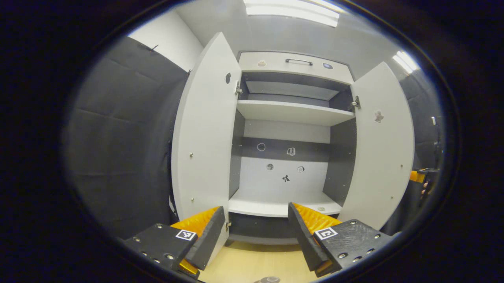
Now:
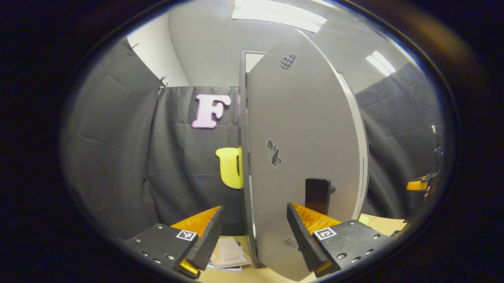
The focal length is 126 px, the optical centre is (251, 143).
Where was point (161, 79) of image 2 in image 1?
[189, 72]
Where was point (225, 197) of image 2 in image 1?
hidden
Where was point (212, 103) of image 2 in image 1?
hidden
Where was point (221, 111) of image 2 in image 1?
hidden
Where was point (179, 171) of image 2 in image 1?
hidden
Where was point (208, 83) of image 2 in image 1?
hidden
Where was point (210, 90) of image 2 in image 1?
hidden
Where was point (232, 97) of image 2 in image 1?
hidden
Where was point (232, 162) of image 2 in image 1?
hidden
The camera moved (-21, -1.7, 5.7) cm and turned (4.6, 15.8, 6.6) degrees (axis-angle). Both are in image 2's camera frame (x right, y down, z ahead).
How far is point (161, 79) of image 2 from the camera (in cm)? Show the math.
Same point in image 1: (189, 72)
Lens distortion: too large to triangulate
Depth by eye ≈ 86.4 cm
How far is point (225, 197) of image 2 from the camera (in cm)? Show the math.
Same point in image 1: hidden, so can't triangulate
Depth by eye ≈ 77.5 cm
